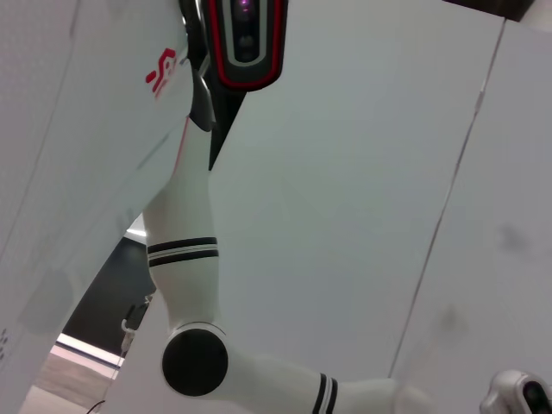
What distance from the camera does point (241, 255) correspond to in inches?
34.33

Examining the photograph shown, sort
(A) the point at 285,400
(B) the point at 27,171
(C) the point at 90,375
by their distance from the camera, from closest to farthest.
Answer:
1. (B) the point at 27,171
2. (A) the point at 285,400
3. (C) the point at 90,375

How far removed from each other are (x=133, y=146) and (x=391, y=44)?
0.746m

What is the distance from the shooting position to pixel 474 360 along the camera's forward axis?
2.735 ft

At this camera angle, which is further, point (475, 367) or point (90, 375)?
point (90, 375)

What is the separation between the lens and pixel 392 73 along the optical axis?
95.0 cm

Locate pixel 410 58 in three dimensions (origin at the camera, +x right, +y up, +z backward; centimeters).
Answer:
(23.4, 27.4, -95.7)

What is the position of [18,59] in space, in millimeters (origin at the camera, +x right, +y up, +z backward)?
(-96, 55, -192)

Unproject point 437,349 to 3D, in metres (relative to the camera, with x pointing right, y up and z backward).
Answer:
(0.248, -0.225, -0.836)

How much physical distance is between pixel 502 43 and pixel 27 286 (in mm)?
937

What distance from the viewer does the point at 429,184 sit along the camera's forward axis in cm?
90.0

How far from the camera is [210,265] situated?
1.637ft

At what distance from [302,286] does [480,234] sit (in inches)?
12.31

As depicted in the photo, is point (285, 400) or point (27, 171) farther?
point (285, 400)

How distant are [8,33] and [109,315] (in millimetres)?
3975

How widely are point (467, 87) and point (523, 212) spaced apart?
24.2cm

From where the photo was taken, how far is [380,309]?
0.849 m

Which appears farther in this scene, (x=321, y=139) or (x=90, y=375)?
(x=90, y=375)

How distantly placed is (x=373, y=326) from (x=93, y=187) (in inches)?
24.97

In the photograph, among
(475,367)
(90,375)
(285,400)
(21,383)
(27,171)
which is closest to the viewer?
(27,171)

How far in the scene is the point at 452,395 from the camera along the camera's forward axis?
32.30 inches

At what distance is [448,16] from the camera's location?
38.43 inches

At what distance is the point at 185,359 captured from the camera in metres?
0.477
